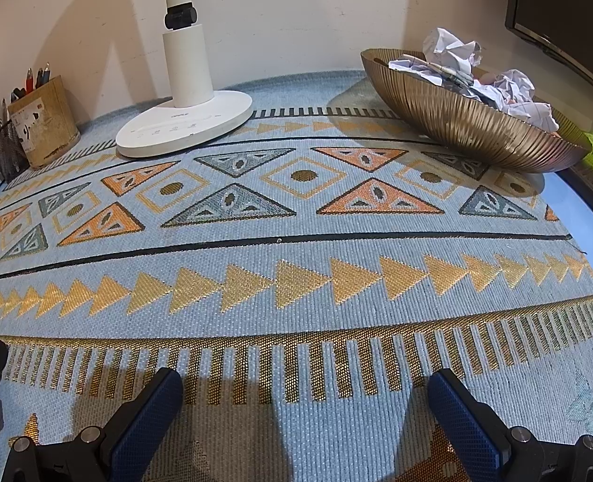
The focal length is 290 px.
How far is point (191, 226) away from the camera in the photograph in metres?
0.163

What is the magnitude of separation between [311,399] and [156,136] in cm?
26.0

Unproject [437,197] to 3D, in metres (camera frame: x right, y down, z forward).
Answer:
(0.097, -0.033, 0.183)

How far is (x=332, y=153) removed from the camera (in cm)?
22.1

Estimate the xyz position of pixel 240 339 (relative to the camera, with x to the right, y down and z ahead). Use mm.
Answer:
(-23, 39, 111)

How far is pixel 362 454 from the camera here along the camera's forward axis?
0.252 feet

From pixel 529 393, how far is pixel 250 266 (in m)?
0.146

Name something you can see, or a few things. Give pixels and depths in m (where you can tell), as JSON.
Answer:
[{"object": "patterned mat", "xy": [301, 247], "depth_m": 0.147}, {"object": "crumpled paper", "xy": [489, 77]}]

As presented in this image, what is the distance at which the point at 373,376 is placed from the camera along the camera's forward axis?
0.098m

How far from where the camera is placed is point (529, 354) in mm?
97

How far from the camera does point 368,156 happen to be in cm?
21.9

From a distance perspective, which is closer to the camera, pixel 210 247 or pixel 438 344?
pixel 438 344

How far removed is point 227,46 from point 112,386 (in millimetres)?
435

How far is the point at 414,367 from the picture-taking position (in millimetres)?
99

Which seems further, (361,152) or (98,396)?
(361,152)

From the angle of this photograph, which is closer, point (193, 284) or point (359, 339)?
point (359, 339)

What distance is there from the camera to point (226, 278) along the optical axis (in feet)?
0.438

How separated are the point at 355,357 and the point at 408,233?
82 millimetres
